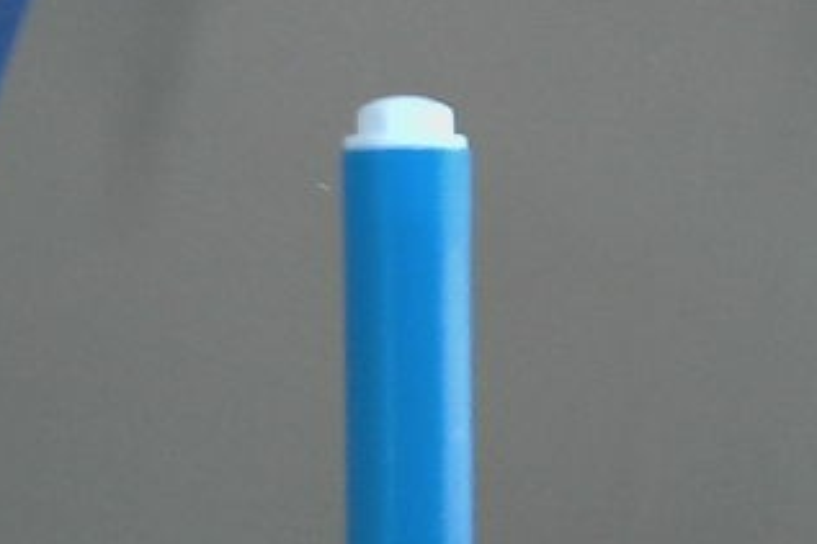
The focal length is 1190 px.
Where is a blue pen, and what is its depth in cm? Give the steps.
Location: (403, 153)
Edge pixels: (348, 434), (469, 434)
Size in pixels = 469 − 348 = 121 px
Real size ≈ 1.3 cm
Distance from the camera = focal length × real size / size in pixels = 1190 × 1.3 / 121 = 12.8 cm
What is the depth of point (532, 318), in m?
0.373
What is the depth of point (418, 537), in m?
0.129
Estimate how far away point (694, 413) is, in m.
0.395
